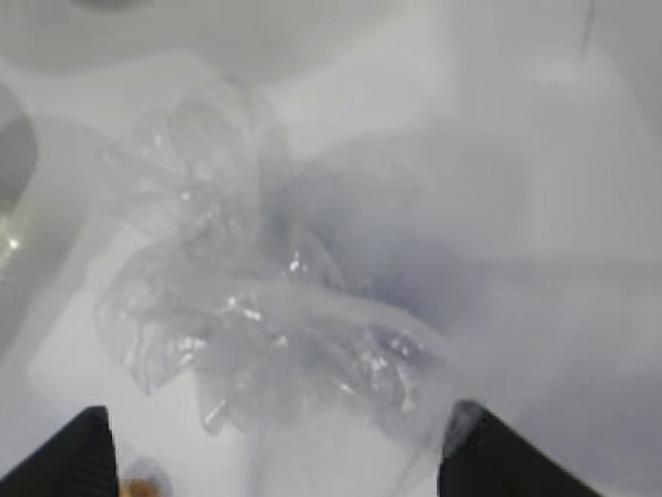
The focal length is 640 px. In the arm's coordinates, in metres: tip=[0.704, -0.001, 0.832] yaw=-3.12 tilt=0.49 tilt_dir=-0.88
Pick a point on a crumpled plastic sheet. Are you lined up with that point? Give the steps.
Crumpled plastic sheet: pixel (252, 338)
Going straight down, the gripper lands at: (315, 386)
Error right in the image ≈ -0.016 m
Error up in the image ≈ 0.011 m
Image right, in the arm's axes = (cos(yaw), sin(yaw)) = (cos(-3.12), sin(-3.12)) = (-1.000, -0.022)
Image up, in the arm's axes = (-sin(yaw), cos(yaw)) = (0.022, -1.000)
Move = error right × image right + error up × image up = -0.016 × (-1.000, -0.022) + 0.011 × (0.022, -1.000) = (0.016, -0.011) m
Goal = tip + move = (0.704, -0.001) + (0.016, -0.011) = (0.720, -0.012) m
Length of the move = √(0.016² + (-0.011)²) = 0.019 m
Lined up (within 0.02 m)? 0.019 < 0.02, so yes
